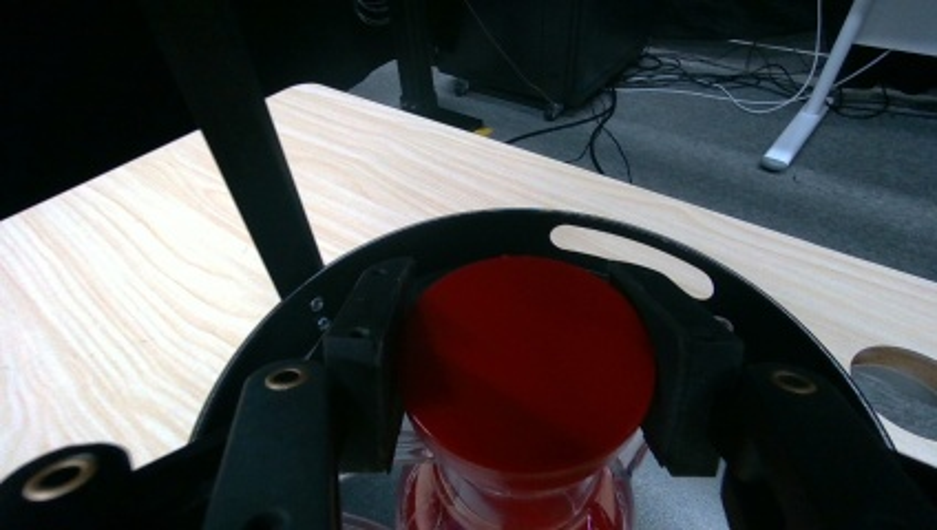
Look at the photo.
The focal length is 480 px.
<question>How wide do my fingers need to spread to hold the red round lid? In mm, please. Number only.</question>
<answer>41</answer>
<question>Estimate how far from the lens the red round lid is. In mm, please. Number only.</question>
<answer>79</answer>
